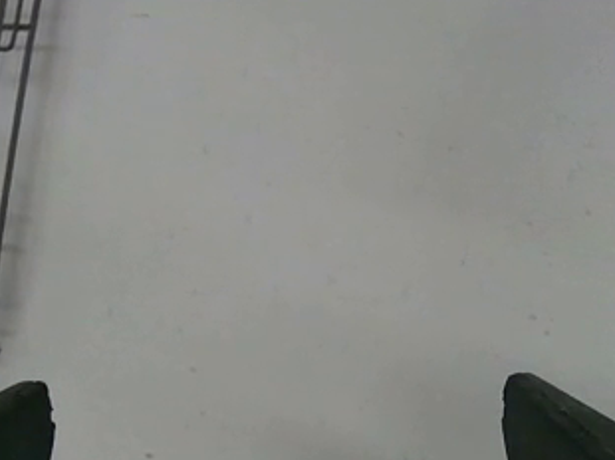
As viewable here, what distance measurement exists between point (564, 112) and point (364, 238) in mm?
91

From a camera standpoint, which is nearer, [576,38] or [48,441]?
[48,441]

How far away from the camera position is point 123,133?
391mm

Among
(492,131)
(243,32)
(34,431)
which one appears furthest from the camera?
(243,32)

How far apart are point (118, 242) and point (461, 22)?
0.190 metres

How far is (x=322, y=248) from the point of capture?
0.333m

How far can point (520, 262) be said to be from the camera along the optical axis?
29.4 centimetres

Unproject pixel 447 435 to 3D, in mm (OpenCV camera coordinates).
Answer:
(54, 80, 299)

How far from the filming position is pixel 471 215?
0.306 meters

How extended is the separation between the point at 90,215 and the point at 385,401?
0.181 meters

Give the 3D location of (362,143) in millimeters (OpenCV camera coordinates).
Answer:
(23, -35, 331)

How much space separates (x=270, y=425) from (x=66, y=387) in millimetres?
120

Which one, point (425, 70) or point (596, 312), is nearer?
point (596, 312)

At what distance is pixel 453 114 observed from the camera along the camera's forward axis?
31.4 cm

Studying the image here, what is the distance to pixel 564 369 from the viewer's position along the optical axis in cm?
28.2

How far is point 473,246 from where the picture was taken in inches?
11.96

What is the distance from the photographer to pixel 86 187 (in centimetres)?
39.9

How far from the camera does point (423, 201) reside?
1.033 feet

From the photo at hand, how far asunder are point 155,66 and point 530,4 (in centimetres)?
17.8

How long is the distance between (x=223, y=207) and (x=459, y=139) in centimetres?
11.2

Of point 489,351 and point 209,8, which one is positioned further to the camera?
point 209,8

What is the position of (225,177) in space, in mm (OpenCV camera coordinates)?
(-37, -23, 360)

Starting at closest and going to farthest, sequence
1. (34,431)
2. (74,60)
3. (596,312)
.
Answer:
(34,431) → (596,312) → (74,60)
